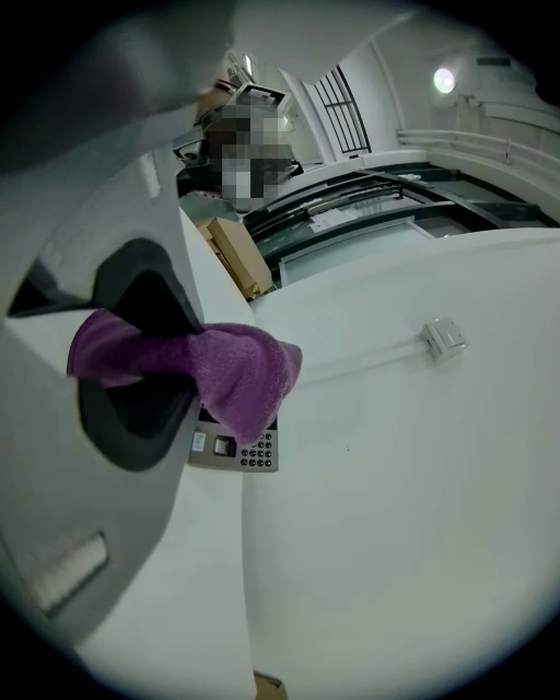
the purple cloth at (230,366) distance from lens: 91 millimetres
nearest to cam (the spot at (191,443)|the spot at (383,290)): The spot at (191,443)
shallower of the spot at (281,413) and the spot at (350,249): The spot at (281,413)
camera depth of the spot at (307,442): 342 millimetres
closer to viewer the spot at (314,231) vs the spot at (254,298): The spot at (254,298)
